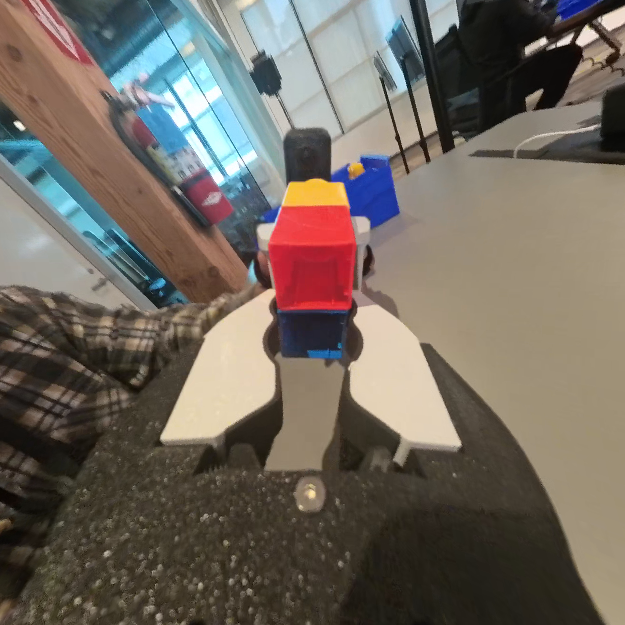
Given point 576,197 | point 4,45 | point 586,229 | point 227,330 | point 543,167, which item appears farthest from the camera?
point 4,45

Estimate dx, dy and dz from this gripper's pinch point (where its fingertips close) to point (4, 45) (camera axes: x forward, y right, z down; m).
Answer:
(0.402, -0.640, -0.547)

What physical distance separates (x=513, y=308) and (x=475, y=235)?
0.147 metres

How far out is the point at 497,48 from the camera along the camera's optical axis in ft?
5.449

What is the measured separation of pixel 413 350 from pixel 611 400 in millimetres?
150

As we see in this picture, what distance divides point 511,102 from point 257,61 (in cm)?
244.4

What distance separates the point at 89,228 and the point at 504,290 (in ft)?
15.923

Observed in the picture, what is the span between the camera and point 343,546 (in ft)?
0.141

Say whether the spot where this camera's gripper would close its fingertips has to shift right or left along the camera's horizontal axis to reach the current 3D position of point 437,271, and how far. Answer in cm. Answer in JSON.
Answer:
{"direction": "right", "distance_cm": 15.0}

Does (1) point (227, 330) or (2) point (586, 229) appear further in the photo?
(2) point (586, 229)

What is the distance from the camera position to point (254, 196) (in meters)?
3.551

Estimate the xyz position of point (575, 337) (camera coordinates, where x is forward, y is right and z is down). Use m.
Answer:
(0.182, 0.183, 0.017)

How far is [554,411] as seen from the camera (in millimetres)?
157

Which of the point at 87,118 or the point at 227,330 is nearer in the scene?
the point at 227,330

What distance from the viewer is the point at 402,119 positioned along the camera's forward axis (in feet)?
14.314

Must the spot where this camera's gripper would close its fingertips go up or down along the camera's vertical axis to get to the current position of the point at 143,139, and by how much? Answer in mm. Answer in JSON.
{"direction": "up", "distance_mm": 433}

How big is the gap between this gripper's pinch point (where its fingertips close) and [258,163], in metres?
4.991

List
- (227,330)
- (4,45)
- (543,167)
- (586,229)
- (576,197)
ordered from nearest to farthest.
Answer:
(227,330) < (586,229) < (576,197) < (543,167) < (4,45)

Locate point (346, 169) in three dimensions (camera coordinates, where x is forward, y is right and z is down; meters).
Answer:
(0.630, 0.081, -0.344)

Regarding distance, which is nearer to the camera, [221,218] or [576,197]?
[576,197]

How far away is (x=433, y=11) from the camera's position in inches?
144.39

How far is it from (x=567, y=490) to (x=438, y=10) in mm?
5802

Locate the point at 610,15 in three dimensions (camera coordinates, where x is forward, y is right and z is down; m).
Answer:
(3.674, 4.176, -4.162)

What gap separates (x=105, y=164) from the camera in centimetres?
66.5

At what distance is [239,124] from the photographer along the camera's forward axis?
4.100 meters

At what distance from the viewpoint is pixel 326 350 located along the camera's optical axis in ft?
0.408

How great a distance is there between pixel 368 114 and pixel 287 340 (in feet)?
17.998
